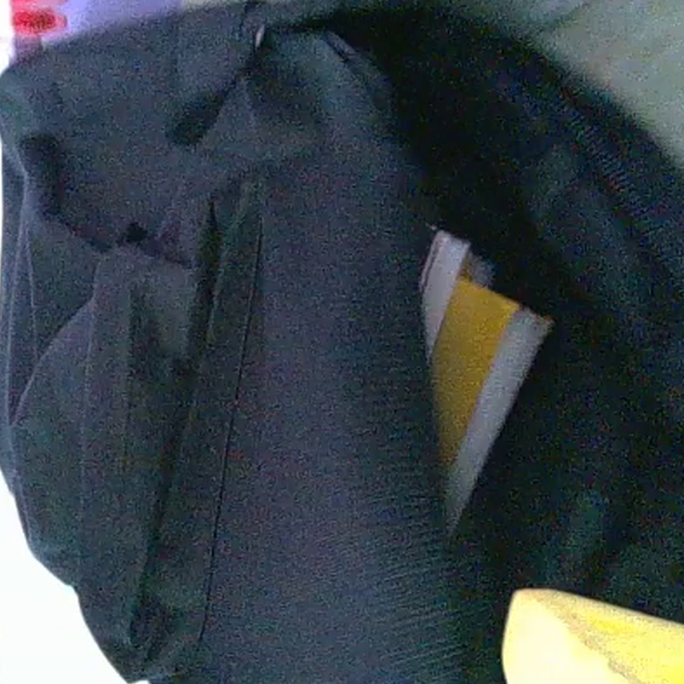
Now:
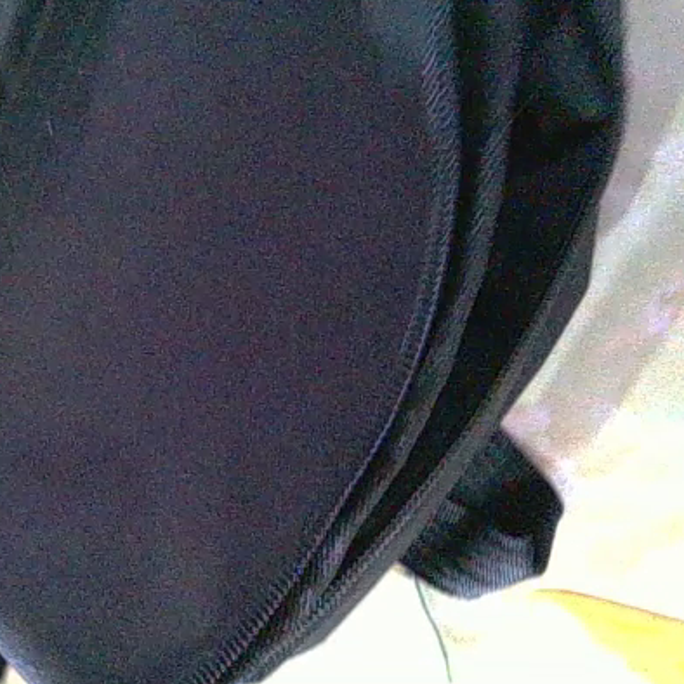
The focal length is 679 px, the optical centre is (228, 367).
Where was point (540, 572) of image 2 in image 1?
out of view
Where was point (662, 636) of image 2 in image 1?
on the gripper
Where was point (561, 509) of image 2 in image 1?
out of view
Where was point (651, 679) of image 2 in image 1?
on the gripper
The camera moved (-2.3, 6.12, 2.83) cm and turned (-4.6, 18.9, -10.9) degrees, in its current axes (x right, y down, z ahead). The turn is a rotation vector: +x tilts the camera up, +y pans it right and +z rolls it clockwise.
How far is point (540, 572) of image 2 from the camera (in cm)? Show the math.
Same point in image 1: out of view, so can't triangulate
Depth by eye ~ 16.6 cm
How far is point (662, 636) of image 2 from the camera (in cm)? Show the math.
Same point in image 1: it moves with the camera, so can't triangulate
Depth by eye ~ 7.5 cm
